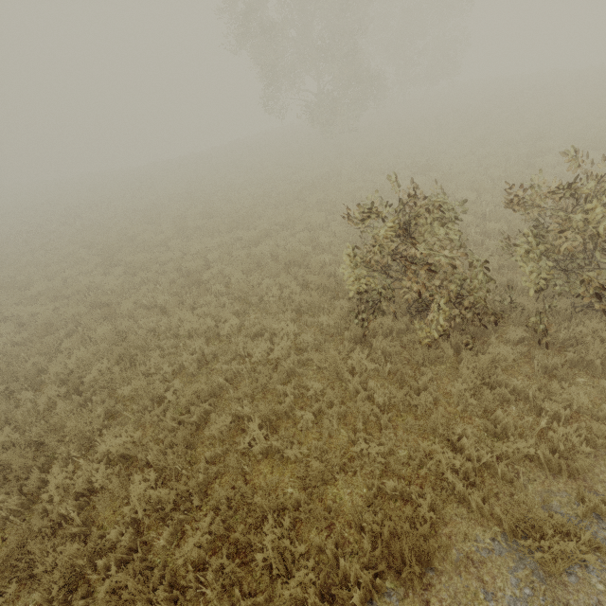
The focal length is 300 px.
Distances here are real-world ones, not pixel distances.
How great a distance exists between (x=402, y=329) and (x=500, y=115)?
66.4 ft

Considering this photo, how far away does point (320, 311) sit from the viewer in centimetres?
752

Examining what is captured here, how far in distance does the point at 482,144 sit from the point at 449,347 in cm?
1492

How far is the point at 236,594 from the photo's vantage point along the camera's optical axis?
3.46m

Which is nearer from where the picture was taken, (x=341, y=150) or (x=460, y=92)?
(x=341, y=150)

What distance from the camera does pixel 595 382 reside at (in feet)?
16.0

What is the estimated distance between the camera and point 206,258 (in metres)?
11.4

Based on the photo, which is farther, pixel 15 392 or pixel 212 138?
pixel 212 138

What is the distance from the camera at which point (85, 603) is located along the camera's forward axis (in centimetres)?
381

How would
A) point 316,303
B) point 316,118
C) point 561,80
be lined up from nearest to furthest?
point 316,303 → point 316,118 → point 561,80

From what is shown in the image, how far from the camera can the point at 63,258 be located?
51.0ft

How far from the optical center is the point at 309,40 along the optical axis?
822 inches

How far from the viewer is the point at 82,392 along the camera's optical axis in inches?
278

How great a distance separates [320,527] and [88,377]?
595 cm

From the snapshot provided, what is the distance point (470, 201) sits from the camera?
10.3m

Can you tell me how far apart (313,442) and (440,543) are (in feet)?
6.52

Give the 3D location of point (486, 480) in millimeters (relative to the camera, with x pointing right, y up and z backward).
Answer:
(2483, -2406, -4105)

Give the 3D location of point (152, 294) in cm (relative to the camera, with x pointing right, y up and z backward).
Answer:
(-480, 29, -969)

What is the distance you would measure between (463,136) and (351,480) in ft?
62.1

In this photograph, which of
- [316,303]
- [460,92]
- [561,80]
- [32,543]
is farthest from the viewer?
[460,92]

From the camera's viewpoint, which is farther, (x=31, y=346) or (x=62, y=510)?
(x=31, y=346)
